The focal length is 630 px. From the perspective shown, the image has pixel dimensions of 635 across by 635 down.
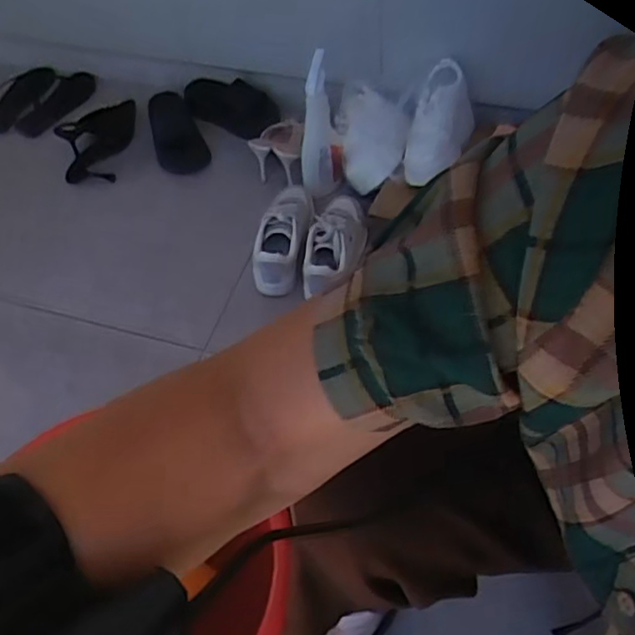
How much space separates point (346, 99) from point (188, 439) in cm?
104.0

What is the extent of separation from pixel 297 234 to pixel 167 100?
52.8cm

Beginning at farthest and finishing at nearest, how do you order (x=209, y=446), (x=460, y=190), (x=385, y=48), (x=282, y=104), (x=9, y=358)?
(x=282, y=104), (x=385, y=48), (x=9, y=358), (x=209, y=446), (x=460, y=190)

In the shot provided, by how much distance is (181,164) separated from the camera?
1.296m

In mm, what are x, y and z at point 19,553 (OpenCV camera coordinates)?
(-96, 76, 202)

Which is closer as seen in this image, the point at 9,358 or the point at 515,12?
the point at 9,358

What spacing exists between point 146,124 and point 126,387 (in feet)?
2.038

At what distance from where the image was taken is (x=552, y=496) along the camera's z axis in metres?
0.371

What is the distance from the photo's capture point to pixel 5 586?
0.644ft

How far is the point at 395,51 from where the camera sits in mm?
1194

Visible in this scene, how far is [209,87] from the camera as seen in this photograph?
137.6 cm

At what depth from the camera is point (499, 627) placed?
2.550 ft

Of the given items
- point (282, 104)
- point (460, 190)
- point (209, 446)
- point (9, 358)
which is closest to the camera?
point (460, 190)

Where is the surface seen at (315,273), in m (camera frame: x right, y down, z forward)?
(-0.003, -0.070, 1.006)

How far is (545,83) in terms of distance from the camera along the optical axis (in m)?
1.267

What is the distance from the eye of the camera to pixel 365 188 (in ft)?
3.781

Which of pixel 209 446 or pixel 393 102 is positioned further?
pixel 393 102

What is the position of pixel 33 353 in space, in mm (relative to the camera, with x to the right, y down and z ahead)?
(-486, 61, 1075)

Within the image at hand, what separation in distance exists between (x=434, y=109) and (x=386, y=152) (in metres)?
0.111

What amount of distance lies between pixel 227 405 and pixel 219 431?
13 mm

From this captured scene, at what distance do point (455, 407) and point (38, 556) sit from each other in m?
0.161

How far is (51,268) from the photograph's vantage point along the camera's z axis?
1158 millimetres

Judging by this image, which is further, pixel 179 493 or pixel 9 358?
pixel 9 358
